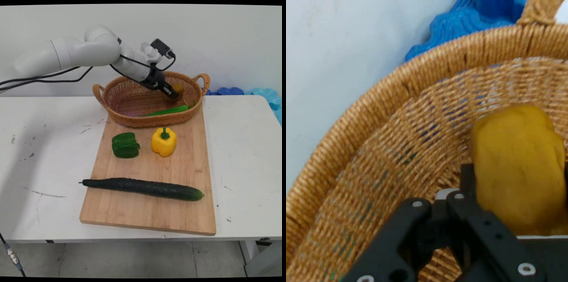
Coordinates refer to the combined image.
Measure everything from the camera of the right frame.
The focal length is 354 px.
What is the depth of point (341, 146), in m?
0.198
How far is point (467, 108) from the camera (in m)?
0.245
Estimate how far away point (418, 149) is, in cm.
24.1
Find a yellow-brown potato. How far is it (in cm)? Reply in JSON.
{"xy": [518, 159], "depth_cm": 17.2}
